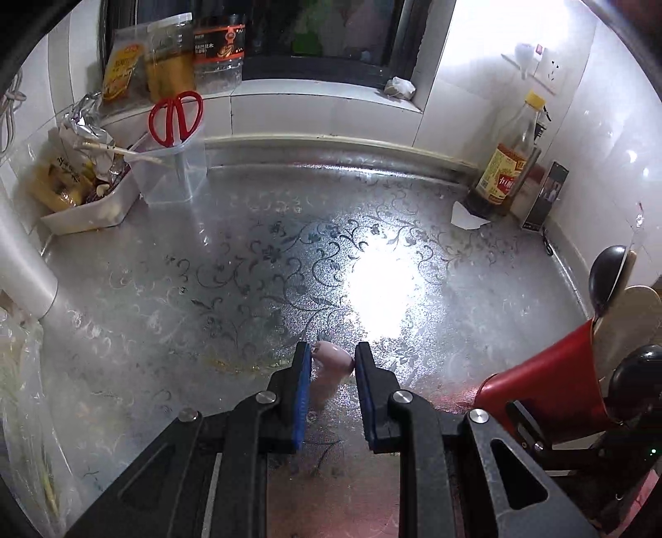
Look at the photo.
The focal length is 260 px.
### Point to the silver flower-patterned counter.
(248, 269)

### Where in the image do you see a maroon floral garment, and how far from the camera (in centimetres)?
maroon floral garment not found

### Distance to the point at (297, 92) exceeds distance to the point at (245, 294) by how much?
approximately 5 cm

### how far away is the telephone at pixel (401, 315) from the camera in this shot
not in this picture

